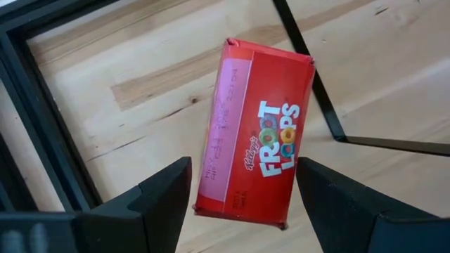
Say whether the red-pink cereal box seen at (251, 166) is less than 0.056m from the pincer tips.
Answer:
yes
